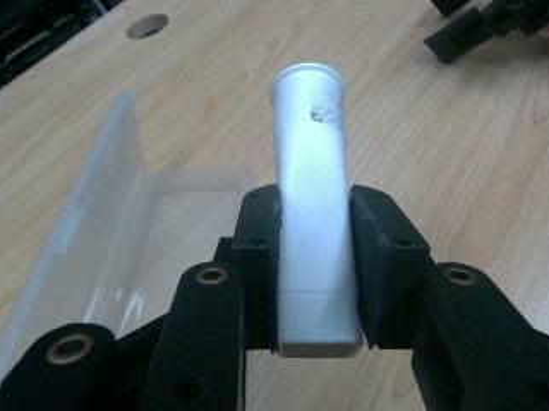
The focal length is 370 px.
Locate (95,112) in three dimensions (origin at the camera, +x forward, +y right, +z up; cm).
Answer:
(33.5, -16.2, 8.4)

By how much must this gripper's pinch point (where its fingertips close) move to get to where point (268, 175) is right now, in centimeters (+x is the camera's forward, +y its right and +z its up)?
(13.8, -1.6, 2.7)

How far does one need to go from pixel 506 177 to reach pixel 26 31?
179.4 cm

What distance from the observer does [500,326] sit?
2.30 inches

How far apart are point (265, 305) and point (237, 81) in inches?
10.63

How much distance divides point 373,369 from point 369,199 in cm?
11.0

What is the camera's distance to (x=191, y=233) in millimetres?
235

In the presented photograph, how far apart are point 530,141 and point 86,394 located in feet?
0.84

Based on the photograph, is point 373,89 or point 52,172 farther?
point 52,172

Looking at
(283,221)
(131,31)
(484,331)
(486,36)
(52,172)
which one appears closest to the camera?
(484,331)

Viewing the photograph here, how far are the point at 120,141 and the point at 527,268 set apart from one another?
0.21m

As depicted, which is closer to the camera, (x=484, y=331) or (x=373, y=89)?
(x=484, y=331)

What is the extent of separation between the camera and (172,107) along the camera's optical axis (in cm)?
31.4

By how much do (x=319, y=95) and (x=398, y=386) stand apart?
13.1 cm

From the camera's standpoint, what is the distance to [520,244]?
0.19m

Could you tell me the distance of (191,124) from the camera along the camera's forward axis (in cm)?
29.7

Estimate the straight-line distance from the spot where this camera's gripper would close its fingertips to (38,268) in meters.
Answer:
0.10

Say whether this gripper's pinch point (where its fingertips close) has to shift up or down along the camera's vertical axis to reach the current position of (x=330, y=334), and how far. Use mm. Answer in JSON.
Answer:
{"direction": "down", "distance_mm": 23}

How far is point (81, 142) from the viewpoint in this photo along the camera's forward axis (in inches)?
12.31

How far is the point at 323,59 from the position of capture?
0.31 m

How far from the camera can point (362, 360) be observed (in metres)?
0.17

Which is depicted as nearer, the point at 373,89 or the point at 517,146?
the point at 517,146

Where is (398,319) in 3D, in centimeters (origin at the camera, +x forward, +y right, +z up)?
(7.8, 2.6, -2.4)

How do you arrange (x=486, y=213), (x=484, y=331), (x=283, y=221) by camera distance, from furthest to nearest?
(x=486, y=213), (x=283, y=221), (x=484, y=331)

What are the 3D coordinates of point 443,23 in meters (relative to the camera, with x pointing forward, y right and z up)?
(0.302, 0.139, 0.151)

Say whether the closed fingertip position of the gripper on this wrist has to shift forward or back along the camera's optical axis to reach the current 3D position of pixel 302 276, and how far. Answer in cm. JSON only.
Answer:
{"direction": "back", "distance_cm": 2.2}

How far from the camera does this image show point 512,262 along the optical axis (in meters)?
0.18
